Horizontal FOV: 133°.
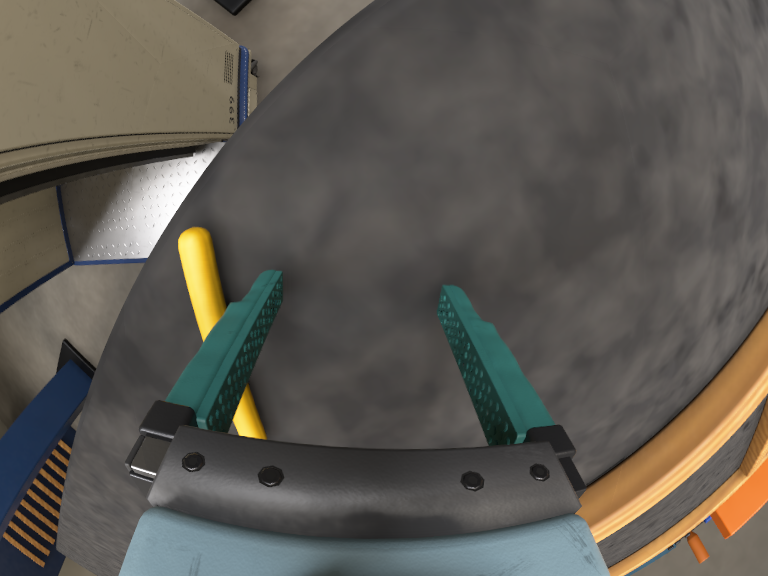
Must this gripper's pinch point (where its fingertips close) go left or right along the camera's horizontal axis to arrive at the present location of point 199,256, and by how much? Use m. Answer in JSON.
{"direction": "left", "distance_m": 0.079}

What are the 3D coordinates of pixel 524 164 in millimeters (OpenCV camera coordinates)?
(71, -63, 150)

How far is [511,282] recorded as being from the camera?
0.18 m

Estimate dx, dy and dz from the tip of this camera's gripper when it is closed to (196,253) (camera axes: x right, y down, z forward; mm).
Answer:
(-80, -19, -25)

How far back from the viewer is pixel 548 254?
0.17 meters

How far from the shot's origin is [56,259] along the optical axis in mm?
727

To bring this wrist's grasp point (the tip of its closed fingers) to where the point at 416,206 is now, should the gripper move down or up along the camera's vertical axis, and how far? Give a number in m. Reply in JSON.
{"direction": "up", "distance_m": 0.042}

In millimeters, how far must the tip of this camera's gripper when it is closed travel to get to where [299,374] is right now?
71

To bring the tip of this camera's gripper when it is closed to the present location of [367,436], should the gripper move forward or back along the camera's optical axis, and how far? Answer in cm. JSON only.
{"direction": "forward", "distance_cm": 5.6}

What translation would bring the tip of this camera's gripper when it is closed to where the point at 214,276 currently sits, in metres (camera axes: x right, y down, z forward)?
(-0.075, -0.008, -0.013)

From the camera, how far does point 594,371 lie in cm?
21.5

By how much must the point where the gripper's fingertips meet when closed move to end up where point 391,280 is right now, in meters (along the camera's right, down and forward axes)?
(0.015, -0.006, 0.005)

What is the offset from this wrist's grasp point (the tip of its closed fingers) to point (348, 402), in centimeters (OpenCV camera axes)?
(-1.2, 7.3, 4.0)

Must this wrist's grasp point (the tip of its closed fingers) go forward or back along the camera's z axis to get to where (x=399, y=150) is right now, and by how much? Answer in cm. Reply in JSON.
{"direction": "back", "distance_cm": 2.2}

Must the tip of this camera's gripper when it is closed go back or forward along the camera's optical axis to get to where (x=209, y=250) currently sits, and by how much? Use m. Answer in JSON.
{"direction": "back", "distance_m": 0.019}

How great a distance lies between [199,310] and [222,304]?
0.01 m

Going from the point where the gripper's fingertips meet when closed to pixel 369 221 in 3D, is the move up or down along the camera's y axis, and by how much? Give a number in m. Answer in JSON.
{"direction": "up", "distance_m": 0.035}

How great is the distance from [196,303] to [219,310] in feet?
0.04

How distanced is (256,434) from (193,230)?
0.14 meters

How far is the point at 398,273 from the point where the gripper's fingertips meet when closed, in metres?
0.02
